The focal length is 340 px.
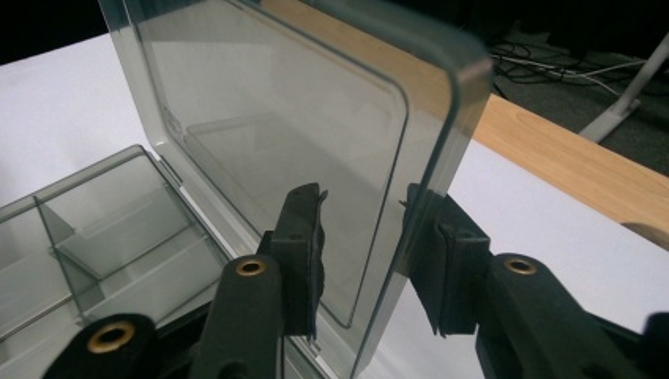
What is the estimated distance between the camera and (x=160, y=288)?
6.89 inches

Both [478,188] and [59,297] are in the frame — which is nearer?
[59,297]

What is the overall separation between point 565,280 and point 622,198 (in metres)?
0.11

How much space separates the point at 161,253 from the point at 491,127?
29.1cm

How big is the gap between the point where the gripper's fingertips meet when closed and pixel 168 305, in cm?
13.6

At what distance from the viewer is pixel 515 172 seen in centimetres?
25.6

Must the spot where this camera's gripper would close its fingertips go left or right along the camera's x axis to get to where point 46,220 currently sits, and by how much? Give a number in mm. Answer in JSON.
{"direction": "left", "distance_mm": 168}

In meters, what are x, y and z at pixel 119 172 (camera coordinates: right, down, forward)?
(-0.140, -0.012, 0.222)

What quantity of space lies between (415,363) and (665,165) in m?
1.43

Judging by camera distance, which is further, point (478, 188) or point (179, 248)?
point (478, 188)

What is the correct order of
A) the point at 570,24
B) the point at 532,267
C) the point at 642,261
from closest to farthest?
the point at 532,267 → the point at 642,261 → the point at 570,24

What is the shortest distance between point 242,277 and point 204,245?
0.12m

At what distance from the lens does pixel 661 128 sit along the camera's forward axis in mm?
1231

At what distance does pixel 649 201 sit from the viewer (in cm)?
25.7

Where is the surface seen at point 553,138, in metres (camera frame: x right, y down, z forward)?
(0.197, -0.047, 0.305)

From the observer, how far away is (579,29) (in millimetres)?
1514

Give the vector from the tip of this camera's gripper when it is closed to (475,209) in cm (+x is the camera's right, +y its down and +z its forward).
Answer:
(8.9, 0.5, 12.3)

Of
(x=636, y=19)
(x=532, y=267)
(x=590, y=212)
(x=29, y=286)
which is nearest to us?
(x=532, y=267)

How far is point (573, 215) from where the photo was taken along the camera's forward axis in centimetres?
23.1

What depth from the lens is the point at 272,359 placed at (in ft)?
0.16

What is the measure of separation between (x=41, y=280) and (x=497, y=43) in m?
1.87

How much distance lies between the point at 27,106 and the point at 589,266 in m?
0.48

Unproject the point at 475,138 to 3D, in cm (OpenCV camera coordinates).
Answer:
(12.8, -4.7, 30.7)

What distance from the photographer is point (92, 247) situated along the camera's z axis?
189 millimetres

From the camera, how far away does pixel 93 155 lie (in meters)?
0.28

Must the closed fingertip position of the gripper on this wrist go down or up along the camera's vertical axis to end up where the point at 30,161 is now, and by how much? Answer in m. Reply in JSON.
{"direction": "up", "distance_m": 0.031}

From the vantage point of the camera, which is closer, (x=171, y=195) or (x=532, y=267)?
(x=532, y=267)
